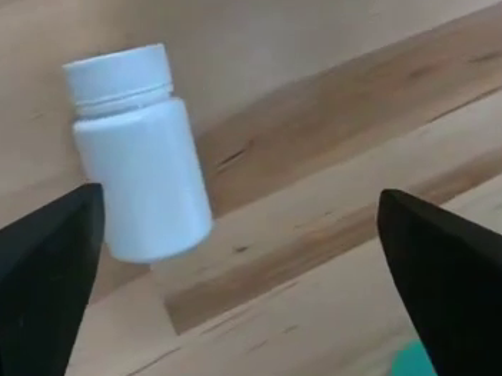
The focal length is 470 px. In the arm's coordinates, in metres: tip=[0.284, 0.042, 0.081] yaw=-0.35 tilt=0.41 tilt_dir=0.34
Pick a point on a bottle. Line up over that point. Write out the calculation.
Bottle: at (132, 127)
Spot straight below the gripper: (188, 173)
Gap right in the picture ~ -0.019 m
Gap up in the picture ~ 0.017 m
Picture right, in the arm's axes = (cos(yaw), sin(yaw)) = (cos(-0.35), sin(-0.35)) = (0.939, -0.343)
Picture up, in the arm's axes = (-sin(yaw), cos(yaw)) = (0.343, 0.939)
Move = gap right * picture right + gap up * picture up = -0.019 * (0.939, -0.343) + 0.017 * (0.343, 0.939) = (-0.012, 0.022) m
New position = tip + move = (0.284, 0.042) + (-0.012, 0.022) = (0.272, 0.064) m
Length of the move = sqrt((-0.012)**2 + 0.022**2) = 0.025 m
Lined up before moving (within 0.02 m)? 0.025 >= 0.02, so no
